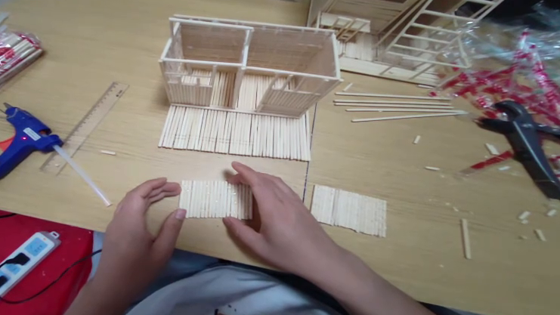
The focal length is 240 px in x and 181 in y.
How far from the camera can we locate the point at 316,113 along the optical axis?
40.2 centimetres

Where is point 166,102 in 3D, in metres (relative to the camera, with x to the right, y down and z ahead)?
(-0.169, -0.111, 0.326)

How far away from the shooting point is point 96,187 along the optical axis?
25.8cm

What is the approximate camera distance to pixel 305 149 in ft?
1.22

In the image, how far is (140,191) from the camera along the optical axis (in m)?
0.23

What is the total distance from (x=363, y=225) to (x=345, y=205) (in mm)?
36

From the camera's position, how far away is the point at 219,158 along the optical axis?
1.077 feet

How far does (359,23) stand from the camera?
420 mm

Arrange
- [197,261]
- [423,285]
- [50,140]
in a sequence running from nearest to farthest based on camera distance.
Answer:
[50,140]
[423,285]
[197,261]

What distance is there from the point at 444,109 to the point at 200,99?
0.40 meters

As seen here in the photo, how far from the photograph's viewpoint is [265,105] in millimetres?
341

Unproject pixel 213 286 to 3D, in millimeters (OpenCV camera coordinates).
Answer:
(-93, 232, 342)

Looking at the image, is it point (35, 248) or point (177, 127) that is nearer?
point (177, 127)

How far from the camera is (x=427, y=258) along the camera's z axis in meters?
0.38

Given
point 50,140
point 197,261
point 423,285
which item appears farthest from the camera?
point 197,261

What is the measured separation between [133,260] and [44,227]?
1.497 feet

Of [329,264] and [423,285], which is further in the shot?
[423,285]

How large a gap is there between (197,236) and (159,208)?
0.208 ft

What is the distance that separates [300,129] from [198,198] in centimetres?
19.8

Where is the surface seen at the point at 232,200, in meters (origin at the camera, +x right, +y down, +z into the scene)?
(-0.062, 0.072, 0.313)

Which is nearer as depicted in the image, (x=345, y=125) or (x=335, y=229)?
(x=335, y=229)

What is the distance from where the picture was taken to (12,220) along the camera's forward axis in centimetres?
40.8

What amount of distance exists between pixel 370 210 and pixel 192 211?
0.23 m
